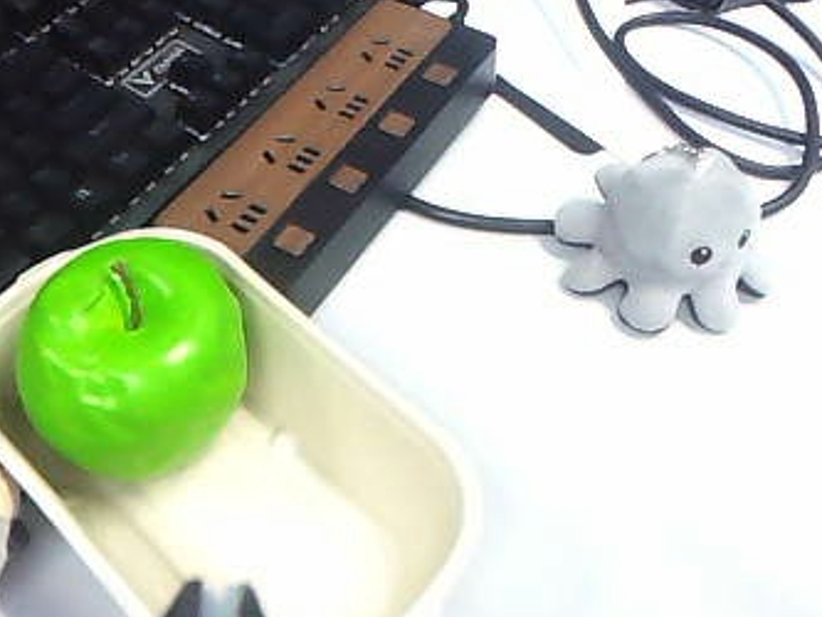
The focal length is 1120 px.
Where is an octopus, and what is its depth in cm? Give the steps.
Location: (665, 238)
Edge pixels: (562, 251), (756, 233)
Apparent size = √((756 - 562)² + (251 - 233)²) = 195 px
Actual size ≈ 8.4 cm
Distance from the camera = focal length × actual size / apparent size = 1120 × 8.4 / 195 = 48.2 cm
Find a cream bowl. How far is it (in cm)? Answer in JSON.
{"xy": [430, 534], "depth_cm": 36.8}
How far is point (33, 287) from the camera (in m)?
0.41
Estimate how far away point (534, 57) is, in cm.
61.5
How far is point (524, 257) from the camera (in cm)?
50.2
